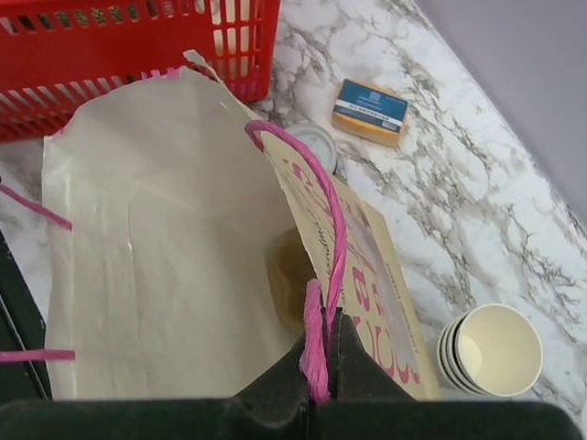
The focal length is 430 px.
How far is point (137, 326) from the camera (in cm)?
24.7
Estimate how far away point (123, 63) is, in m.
0.477
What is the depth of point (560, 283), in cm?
62.7
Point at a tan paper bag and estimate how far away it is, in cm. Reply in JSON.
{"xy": [129, 259], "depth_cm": 25.7}
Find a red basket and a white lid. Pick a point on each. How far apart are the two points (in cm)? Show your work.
Red basket: at (65, 52), depth ≈ 44.0 cm
White lid: at (319, 142), depth ≈ 60.1 cm
Gap in the image plane ≈ 25.6 cm
Depth gap = 60.1 - 44.0 = 16.1 cm
Total distance = √(gap in the image plane² + depth gap²) = √(25.6² + 16.1²) = 30.2 cm
